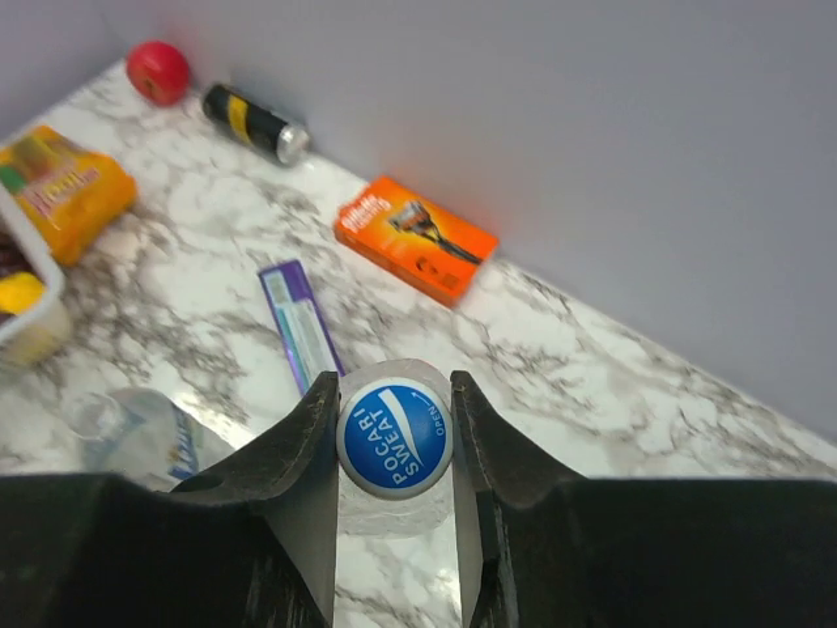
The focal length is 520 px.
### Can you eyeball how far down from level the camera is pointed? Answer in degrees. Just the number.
62

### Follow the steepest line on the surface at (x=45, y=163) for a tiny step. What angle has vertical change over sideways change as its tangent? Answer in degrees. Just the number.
5

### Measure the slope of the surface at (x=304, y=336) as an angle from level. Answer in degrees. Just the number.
1

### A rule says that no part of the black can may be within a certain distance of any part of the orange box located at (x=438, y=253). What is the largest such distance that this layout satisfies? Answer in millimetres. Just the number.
107

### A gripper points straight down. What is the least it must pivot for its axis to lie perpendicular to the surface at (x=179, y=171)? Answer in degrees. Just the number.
0

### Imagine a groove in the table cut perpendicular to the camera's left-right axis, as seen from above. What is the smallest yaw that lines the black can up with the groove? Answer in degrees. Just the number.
63

